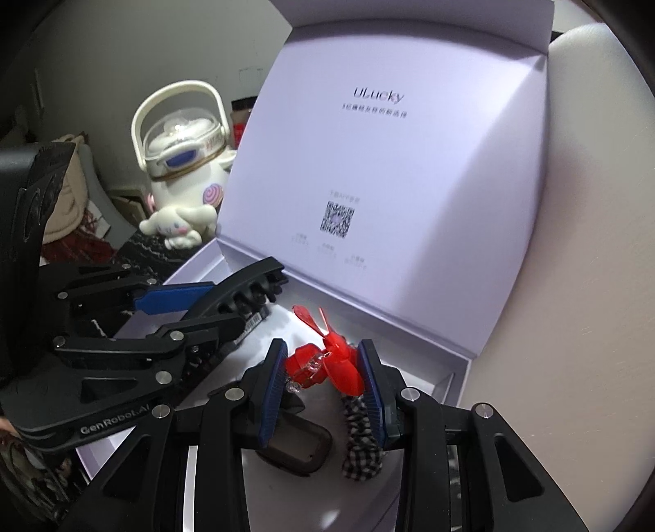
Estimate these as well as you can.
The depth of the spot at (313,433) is 117 millimetres.
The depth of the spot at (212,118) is 176 millimetres.
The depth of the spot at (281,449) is 112 millimetres.
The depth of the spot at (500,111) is 94 millimetres.
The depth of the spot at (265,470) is 135 millimetres.
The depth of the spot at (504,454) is 46 millimetres.
